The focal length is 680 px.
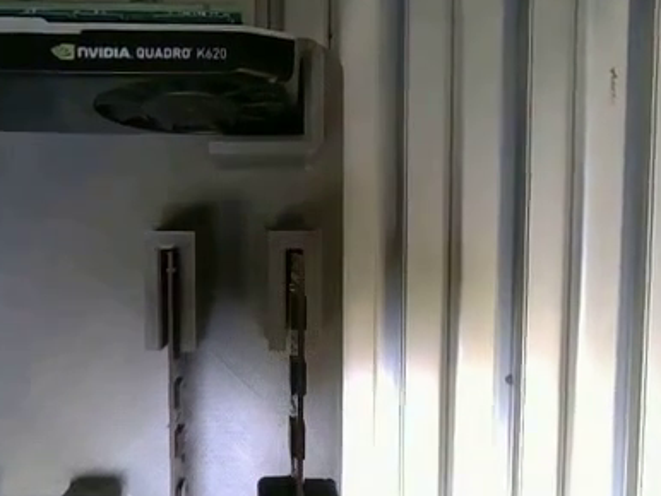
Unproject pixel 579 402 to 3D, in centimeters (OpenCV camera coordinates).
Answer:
(8.1, 5.1, 22.8)

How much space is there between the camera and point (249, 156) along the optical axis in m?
0.211

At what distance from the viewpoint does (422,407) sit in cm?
22.2

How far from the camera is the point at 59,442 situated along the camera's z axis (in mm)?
207

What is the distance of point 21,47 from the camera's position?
135mm

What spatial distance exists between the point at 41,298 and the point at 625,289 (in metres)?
0.187

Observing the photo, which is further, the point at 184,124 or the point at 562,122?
the point at 562,122

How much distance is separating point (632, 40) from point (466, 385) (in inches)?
4.74

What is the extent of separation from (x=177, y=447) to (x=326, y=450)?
4.8 centimetres

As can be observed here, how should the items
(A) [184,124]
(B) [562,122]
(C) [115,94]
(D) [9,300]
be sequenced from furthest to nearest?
1. (B) [562,122]
2. (D) [9,300]
3. (A) [184,124]
4. (C) [115,94]

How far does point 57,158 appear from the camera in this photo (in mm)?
205

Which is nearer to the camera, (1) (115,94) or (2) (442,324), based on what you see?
(1) (115,94)

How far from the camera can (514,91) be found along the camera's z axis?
223 mm

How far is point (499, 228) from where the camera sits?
22.4cm

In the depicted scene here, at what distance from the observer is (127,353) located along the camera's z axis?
20.8 cm

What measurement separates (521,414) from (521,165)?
81 mm

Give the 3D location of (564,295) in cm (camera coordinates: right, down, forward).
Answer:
(7.4, 1.5, 22.6)

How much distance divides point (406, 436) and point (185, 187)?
10.8 centimetres

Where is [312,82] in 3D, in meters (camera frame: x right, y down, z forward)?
(-0.006, -0.050, 0.209)

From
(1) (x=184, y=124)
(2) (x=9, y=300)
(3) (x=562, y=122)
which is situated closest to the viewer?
(1) (x=184, y=124)

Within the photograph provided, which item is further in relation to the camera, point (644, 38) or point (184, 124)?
point (644, 38)

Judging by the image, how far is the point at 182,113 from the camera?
17.2cm
